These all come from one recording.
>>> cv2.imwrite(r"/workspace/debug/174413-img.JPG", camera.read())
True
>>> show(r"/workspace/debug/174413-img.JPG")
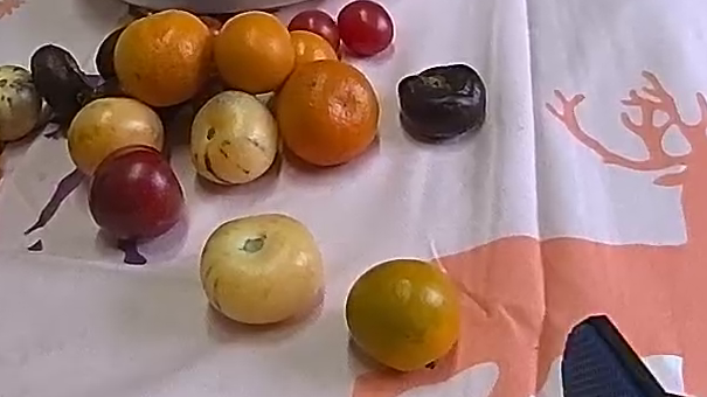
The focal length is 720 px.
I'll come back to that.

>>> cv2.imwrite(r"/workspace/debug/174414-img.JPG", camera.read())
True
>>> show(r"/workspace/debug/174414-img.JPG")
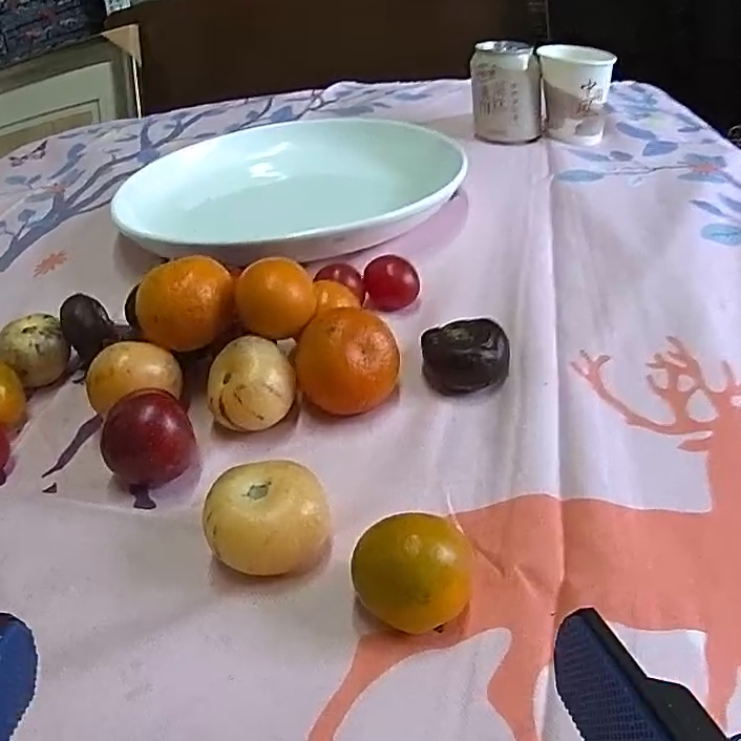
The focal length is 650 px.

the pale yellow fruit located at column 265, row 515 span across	4 cm
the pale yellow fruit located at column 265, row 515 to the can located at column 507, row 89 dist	48 cm
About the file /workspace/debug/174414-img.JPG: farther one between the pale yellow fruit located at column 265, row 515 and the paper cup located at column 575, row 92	the paper cup
